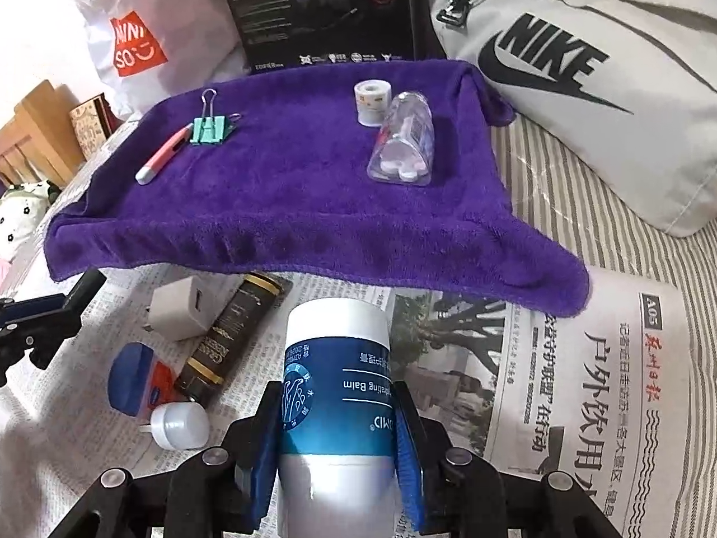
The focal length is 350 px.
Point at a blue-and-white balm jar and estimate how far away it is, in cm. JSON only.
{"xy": [337, 441], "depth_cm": 8.6}
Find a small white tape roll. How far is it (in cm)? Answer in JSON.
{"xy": [371, 93], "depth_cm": 22.5}
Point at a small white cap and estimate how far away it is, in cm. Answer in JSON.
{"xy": [178, 426], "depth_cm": 13.6}
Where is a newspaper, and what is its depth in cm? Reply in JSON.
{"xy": [455, 361], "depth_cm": 14.9}
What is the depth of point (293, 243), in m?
0.169
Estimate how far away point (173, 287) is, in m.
0.172
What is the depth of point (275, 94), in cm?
28.8
